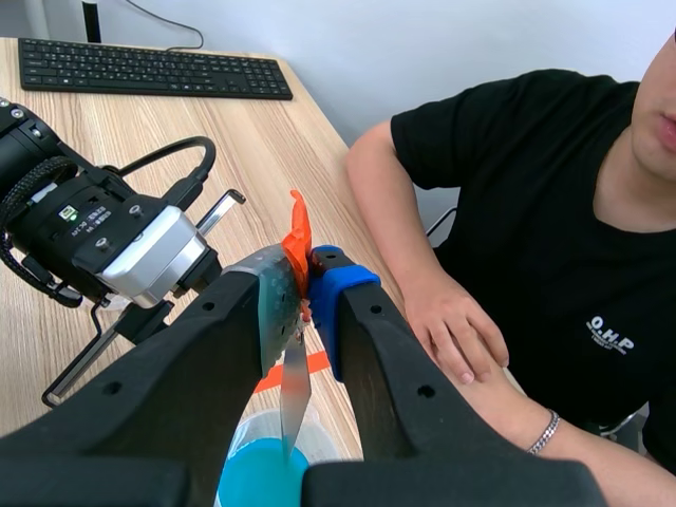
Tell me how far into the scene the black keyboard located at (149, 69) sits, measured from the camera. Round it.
67 centimetres

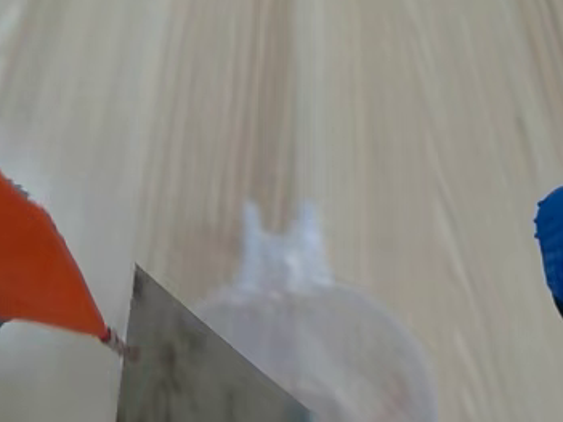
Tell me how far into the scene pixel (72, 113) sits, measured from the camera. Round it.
35 centimetres

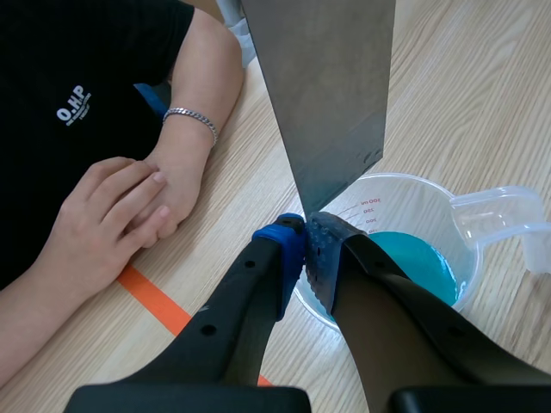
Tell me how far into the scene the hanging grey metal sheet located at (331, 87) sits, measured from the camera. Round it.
9 centimetres

